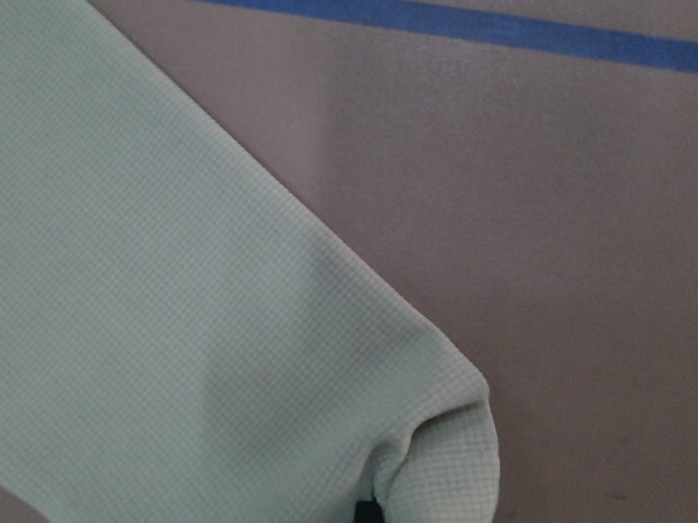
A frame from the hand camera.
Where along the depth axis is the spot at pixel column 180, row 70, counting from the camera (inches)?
6.8 inches
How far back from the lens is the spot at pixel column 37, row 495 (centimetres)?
16.7 centimetres
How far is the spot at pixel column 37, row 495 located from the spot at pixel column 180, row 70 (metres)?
0.151 metres
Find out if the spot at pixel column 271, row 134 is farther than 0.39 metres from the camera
no
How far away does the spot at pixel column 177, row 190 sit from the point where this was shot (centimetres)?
17.1 centimetres
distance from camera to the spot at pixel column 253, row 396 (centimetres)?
16.4 centimetres
